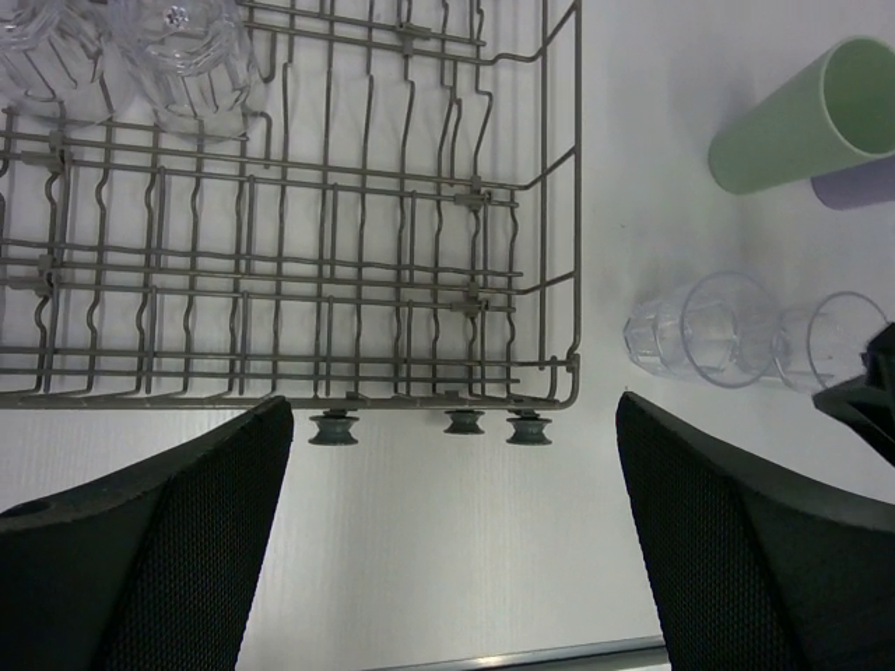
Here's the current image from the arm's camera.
| fingertip plane to the small tumbler at pixel 706,332 (metres) | 0.194 |
| end effector approach distance the green cup (metres) | 0.263 |
| the green cup horizontal side vs hand | right |
| L/R of the rack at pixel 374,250 w.r.t. gripper | left |
| the small tumbler at pixel 706,332 offset from gripper (L/R) (metres; positive means right) | +0.199 |
| fingertip approach offset of the rack (metres) | 0.231 |
